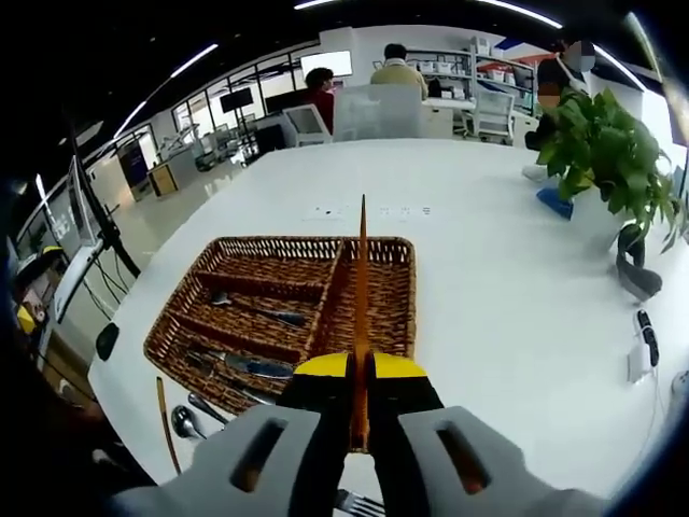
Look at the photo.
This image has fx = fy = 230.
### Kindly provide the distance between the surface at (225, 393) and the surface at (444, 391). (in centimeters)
Around 25.0 cm, point to point.

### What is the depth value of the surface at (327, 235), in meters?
Approximately 0.424 m.

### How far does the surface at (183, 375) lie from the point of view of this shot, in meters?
Depth: 0.211 m.

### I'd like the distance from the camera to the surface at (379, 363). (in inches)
3.8 in or so.

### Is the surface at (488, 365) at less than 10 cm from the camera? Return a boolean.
False

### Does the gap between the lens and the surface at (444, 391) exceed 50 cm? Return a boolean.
False

